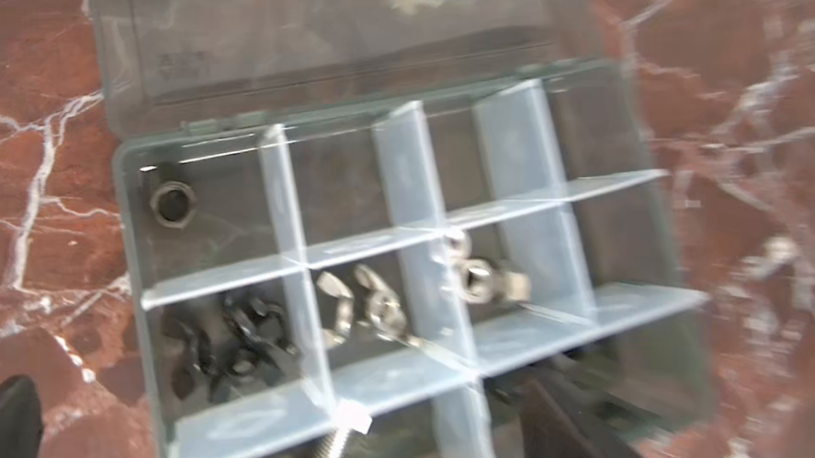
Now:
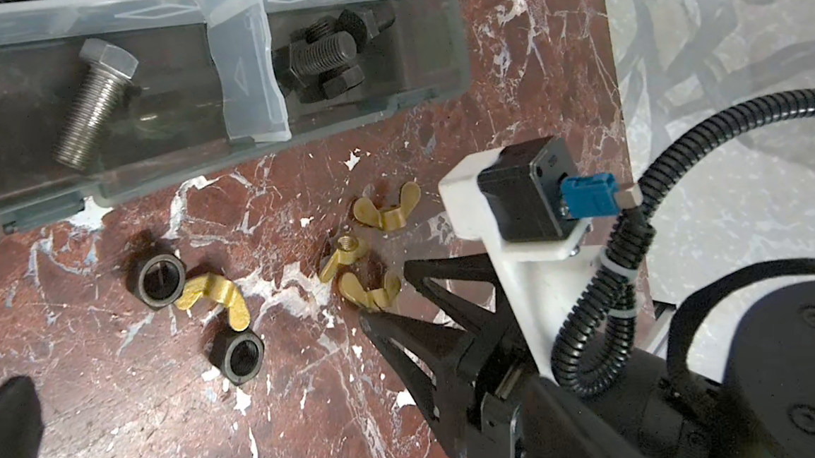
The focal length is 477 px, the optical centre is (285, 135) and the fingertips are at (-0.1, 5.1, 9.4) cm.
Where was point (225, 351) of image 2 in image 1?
out of view
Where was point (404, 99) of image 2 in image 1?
[630, 445]
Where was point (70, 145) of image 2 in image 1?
out of view
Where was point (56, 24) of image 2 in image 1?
[317, 422]
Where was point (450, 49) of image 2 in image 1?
[686, 359]
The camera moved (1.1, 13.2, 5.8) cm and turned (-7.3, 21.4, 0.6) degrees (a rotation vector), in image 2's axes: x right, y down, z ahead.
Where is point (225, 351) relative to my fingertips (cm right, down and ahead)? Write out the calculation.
Same point in image 1: out of view, so can't triangulate
Estimated depth ≈ 23.2 cm
Right of the camera ≈ -2.9 cm
Down from the camera ≈ 9.9 cm
From the fingertips = (right, down, depth) - fingertips = (-2.9, 9.9, 23.2) - (-0.1, 5.1, 9.4) = (-2.8, 4.8, 13.8) cm
Would the fingertips close on that exact spot? no
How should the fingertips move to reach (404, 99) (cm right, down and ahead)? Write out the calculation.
Same point in image 1: (630, 445)
Lens distortion: small, but non-square pixels can throw off triangulation
Estimated depth ≈ 26.1 cm
Right of the camera ≈ 6.5 cm
Down from the camera ≈ -1.8 cm
From the fingertips = (right, down, depth) - fingertips = (6.5, -1.8, 26.1) - (-0.1, 5.1, 9.4) = (6.6, -6.9, 16.7) cm
Would the fingertips close on that exact spot? no
